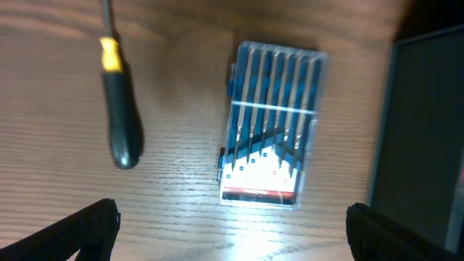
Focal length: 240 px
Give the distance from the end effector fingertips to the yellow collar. 14.9 centimetres
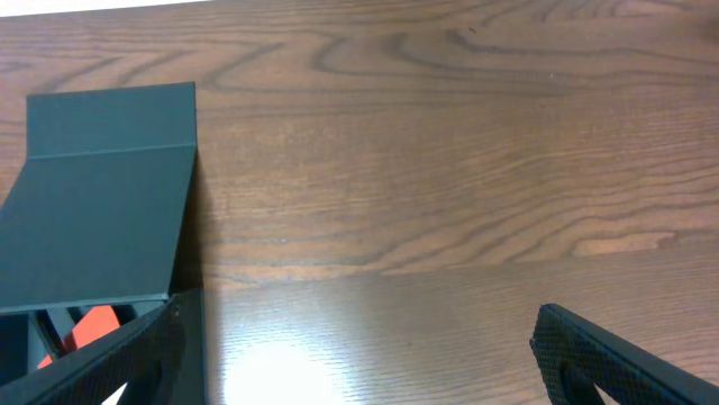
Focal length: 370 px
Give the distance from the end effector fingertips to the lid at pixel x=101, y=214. 39.5 centimetres
